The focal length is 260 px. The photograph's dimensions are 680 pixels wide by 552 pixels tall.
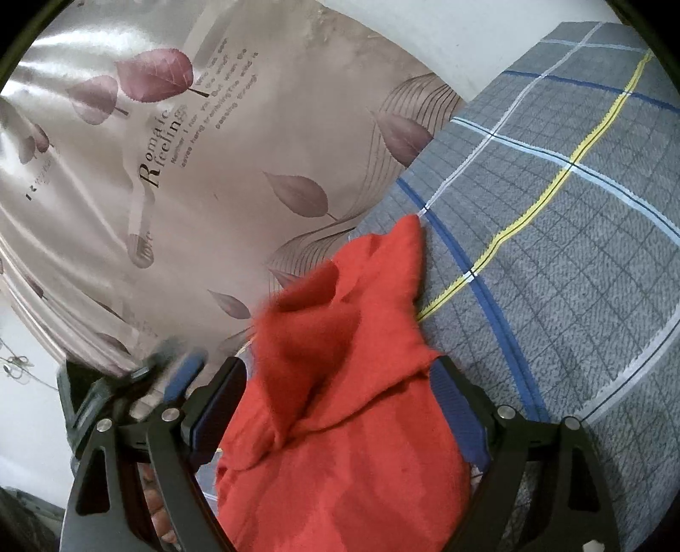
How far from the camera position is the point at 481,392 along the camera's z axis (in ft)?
0.26

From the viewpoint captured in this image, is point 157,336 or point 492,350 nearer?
point 492,350

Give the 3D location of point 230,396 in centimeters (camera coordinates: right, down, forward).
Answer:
(-4.1, 4.0, 8.7)

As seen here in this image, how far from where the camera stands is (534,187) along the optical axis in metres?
0.13

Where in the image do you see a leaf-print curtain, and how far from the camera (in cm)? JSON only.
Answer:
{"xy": [178, 178], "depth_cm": 28.7}

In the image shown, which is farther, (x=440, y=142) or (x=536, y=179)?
(x=440, y=142)

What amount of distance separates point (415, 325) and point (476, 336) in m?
0.04

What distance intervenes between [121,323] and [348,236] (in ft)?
2.00

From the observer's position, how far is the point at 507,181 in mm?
155

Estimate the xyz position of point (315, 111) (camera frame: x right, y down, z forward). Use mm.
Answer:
(-28, -202, 250)

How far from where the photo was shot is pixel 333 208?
13.37 inches

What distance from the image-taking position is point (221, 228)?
36.0 cm

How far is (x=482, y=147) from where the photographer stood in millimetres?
194

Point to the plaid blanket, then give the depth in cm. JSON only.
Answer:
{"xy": [552, 254], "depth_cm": 10.2}

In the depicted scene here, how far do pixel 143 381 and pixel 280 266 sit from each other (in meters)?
0.28

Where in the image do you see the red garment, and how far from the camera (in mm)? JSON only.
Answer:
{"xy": [340, 403], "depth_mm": 168}

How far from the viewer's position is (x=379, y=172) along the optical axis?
306mm

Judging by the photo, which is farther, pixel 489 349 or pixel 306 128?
pixel 306 128

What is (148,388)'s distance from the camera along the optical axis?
0.18m

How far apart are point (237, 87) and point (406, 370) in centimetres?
33.6
